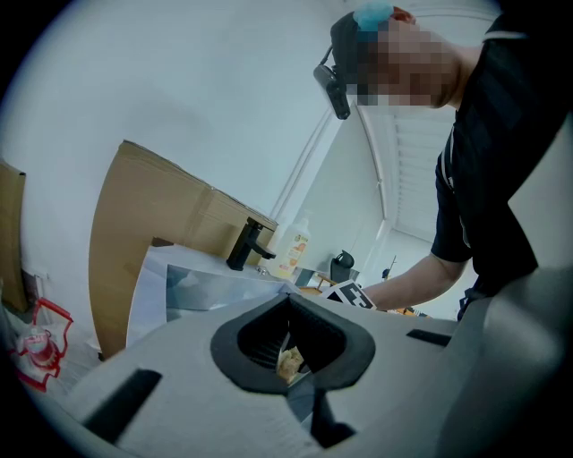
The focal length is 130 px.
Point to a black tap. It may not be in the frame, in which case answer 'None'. [243, 246]
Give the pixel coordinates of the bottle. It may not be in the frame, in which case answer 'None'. [295, 246]
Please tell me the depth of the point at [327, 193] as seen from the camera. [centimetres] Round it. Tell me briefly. Roughly 117 cm.
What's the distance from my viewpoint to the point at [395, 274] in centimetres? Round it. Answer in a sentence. That's 304 cm.
